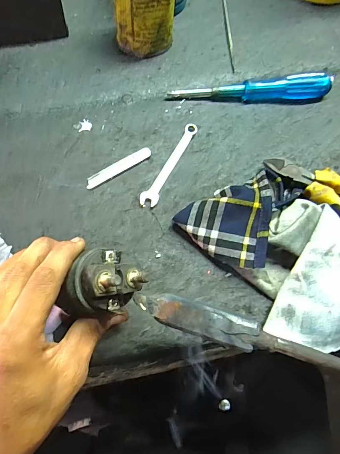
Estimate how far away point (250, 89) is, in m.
0.375
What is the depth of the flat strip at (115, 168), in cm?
35.1
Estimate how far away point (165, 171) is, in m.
0.348
